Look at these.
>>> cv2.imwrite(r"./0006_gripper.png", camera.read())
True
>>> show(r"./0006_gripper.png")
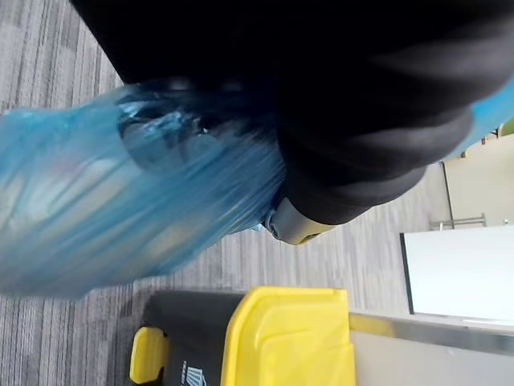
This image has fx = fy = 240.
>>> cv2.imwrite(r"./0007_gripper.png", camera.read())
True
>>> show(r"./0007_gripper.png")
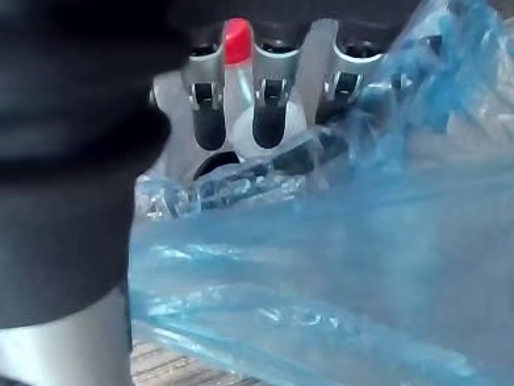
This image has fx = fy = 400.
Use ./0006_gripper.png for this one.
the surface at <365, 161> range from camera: 6.1 cm.
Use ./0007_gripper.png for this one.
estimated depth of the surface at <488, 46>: 16.0 cm.
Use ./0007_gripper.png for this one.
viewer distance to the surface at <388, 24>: 7.6 cm.
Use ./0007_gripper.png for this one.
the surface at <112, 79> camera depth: 4.9 cm.
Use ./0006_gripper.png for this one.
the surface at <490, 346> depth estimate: 39.7 cm.
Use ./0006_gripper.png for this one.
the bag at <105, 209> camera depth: 8.4 cm.
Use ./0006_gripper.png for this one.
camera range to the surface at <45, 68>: 56.0 cm.
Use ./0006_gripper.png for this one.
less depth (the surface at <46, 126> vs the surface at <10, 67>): The surface at <46, 126>.
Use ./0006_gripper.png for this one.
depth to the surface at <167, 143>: 8.4 cm.
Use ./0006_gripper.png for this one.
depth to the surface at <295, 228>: 10.9 cm.
